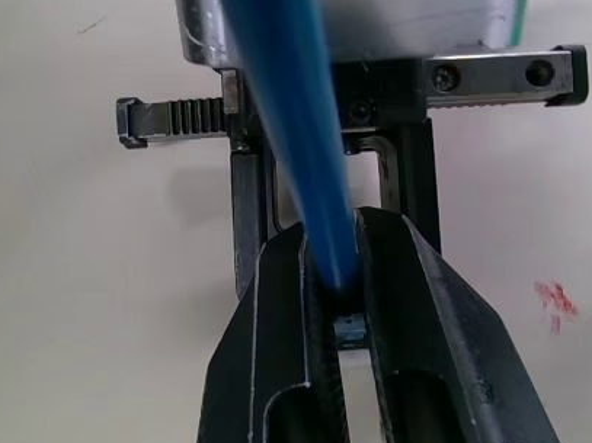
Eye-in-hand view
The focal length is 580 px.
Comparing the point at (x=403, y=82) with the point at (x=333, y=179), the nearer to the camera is the point at (x=333, y=179).
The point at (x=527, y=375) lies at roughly 7 cm from the camera.
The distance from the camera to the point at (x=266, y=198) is 13 cm.
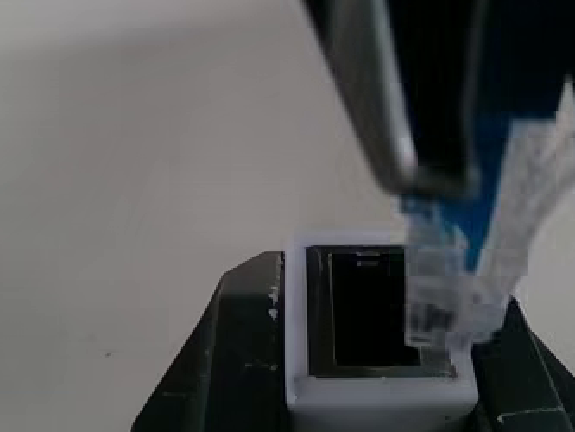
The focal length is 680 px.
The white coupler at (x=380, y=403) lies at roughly 6 cm from the camera.
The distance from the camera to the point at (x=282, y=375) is 7 cm.
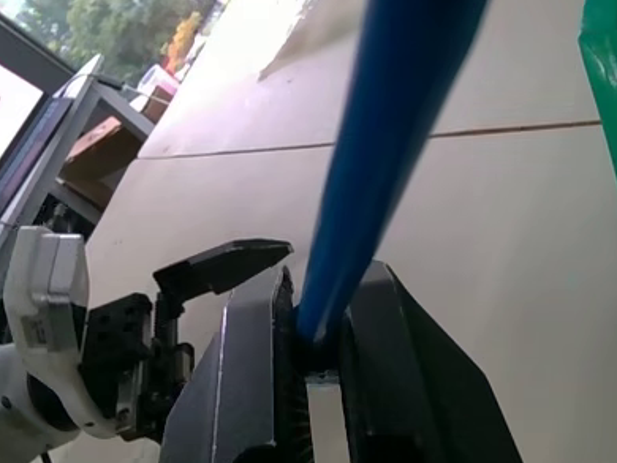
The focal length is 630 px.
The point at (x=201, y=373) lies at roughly 7 cm from the camera.
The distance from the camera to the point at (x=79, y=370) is 26 cm.
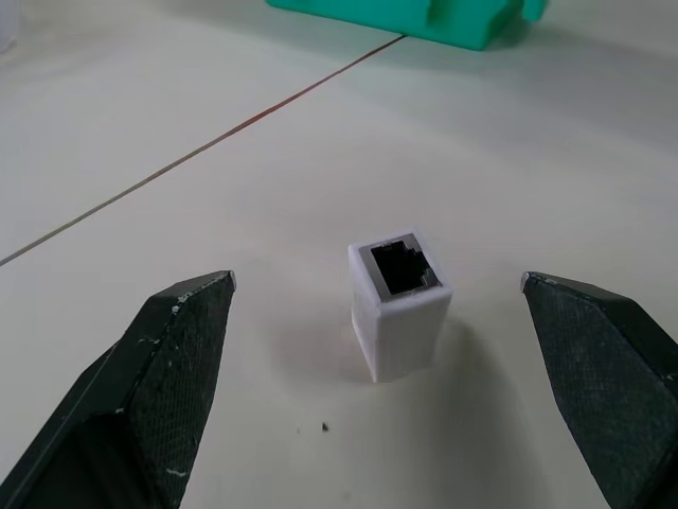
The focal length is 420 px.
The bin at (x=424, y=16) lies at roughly 22 cm from the camera.
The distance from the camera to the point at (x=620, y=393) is 7 cm.
